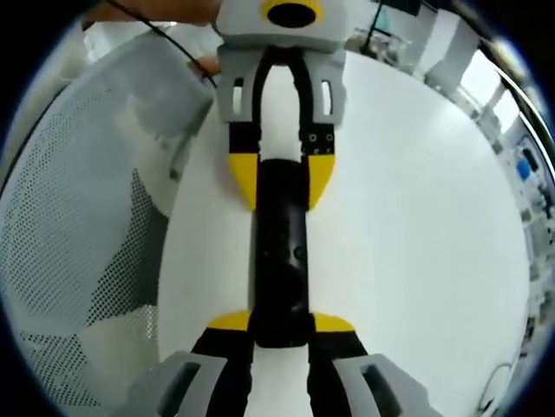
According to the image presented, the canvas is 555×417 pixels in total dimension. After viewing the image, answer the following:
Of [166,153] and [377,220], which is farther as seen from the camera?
[166,153]

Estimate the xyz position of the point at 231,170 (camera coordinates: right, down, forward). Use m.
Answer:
(-0.048, -0.050, 0.176)

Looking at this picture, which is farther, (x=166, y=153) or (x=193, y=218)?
(x=166, y=153)

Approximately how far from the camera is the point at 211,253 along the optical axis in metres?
0.15

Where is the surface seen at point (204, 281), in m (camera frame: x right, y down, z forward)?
(-0.063, 0.052, 0.140)

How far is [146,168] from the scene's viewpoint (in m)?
0.89

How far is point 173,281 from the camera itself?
138 millimetres

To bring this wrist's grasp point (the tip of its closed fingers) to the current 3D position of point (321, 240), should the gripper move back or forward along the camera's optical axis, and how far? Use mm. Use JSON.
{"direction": "forward", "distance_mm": 34}

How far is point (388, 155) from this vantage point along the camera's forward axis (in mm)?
207

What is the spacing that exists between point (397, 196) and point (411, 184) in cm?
4.0

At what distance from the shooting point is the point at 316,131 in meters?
0.12

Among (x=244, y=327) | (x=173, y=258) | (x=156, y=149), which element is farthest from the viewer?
(x=156, y=149)

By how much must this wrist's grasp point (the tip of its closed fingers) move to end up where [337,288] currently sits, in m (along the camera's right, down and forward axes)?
(0.040, 0.004, 0.020)

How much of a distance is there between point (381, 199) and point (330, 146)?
0.10m

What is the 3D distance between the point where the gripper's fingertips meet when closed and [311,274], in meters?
0.03

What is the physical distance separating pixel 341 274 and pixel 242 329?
10.3cm

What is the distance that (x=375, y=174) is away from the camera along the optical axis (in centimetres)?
19.3

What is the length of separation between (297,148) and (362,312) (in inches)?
7.17

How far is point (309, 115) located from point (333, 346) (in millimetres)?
143

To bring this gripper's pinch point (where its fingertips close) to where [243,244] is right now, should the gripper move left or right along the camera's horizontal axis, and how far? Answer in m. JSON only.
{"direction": "left", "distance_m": 0.042}

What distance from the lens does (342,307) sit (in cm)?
14.2

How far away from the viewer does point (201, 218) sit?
6.19 inches

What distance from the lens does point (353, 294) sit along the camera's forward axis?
0.15 metres

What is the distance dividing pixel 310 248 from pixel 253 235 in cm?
5.1

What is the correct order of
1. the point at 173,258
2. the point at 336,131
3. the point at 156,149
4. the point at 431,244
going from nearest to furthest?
1. the point at 173,258
2. the point at 431,244
3. the point at 336,131
4. the point at 156,149

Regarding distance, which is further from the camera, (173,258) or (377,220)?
(377,220)

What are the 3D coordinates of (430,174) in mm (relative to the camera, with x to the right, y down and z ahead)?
(235, -72, 206)
